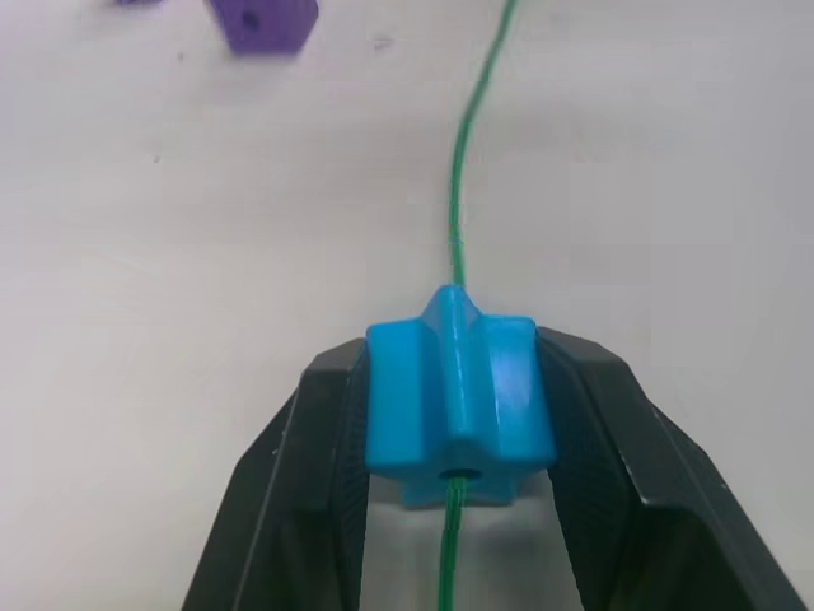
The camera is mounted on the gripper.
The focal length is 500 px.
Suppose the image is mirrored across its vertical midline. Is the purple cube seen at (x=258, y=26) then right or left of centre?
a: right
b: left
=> a
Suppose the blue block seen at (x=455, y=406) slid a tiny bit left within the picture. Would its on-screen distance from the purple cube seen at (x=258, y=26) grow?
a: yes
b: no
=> b
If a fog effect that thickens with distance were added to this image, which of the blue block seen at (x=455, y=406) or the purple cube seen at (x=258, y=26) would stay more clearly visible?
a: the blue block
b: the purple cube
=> a
